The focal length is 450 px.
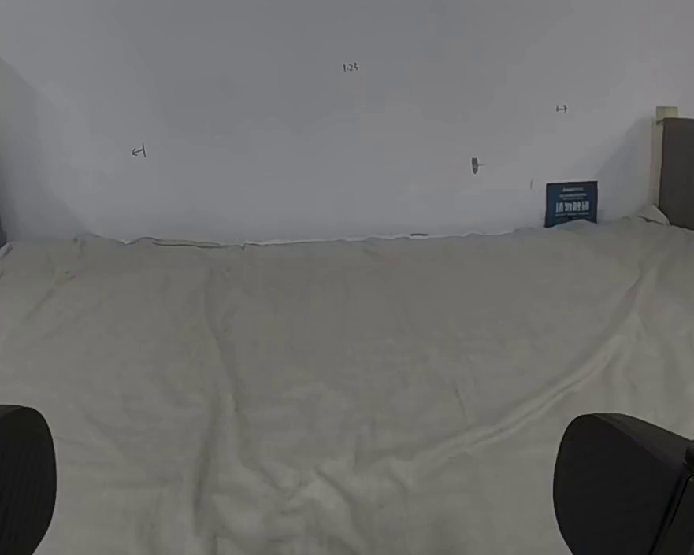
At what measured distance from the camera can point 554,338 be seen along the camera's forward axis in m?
0.623

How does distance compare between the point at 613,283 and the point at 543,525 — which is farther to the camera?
the point at 613,283

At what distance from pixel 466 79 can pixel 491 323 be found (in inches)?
29.26

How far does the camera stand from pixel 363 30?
1066 mm

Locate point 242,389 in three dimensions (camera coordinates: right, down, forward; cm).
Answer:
(-12.7, 14.3, 54.5)

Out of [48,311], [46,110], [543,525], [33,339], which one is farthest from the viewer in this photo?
[46,110]

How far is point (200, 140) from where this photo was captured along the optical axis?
1.177 m

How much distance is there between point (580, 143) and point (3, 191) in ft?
6.233

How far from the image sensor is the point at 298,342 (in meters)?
0.662

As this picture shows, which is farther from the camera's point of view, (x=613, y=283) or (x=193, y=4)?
(x=193, y=4)

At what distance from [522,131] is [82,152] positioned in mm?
1328

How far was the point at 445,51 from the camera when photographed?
3.554ft

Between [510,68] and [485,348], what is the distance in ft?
2.817

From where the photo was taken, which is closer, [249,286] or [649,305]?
[649,305]

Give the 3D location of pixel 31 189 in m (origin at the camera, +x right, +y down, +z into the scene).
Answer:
(-1.057, -0.256, 1.240)

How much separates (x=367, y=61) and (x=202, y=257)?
669 millimetres

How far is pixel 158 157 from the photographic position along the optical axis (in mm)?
1196

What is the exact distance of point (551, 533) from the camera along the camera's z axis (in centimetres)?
33.6

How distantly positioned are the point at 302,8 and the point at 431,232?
0.723m

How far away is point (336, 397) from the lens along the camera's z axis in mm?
536

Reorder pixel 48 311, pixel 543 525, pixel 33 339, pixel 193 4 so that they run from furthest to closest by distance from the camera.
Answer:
pixel 193 4
pixel 48 311
pixel 33 339
pixel 543 525

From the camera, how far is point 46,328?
659mm

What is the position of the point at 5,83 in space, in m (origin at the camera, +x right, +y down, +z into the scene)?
(-1.148, -0.605, 1.108)
